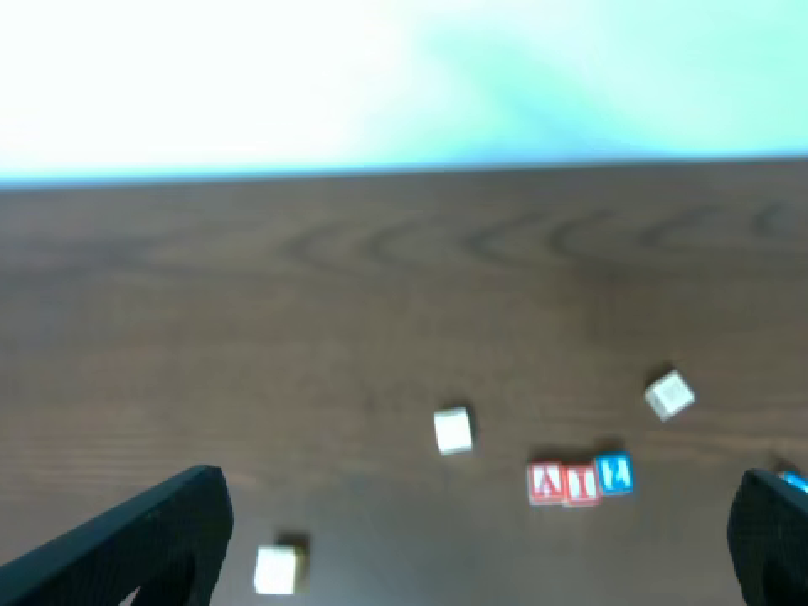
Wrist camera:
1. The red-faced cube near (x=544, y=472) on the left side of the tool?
no
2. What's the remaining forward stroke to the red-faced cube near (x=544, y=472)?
approx. 30.7 cm
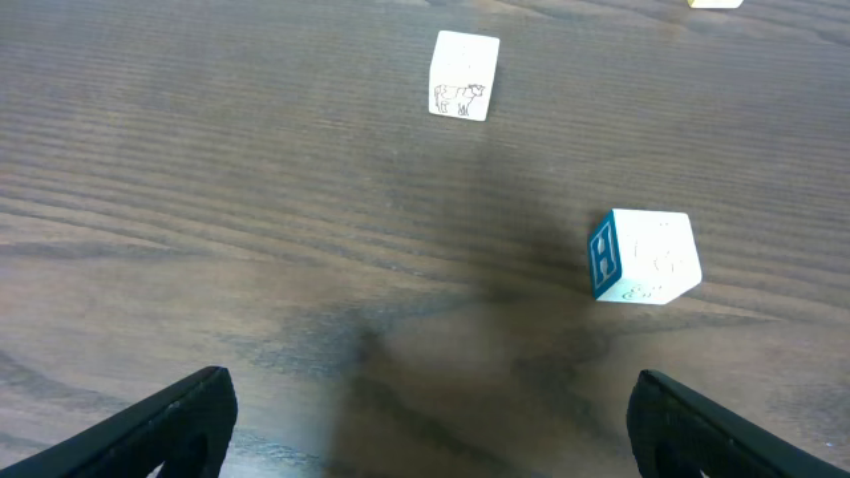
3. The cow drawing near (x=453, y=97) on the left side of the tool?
no
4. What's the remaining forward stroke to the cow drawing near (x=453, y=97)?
approx. 15.4 cm
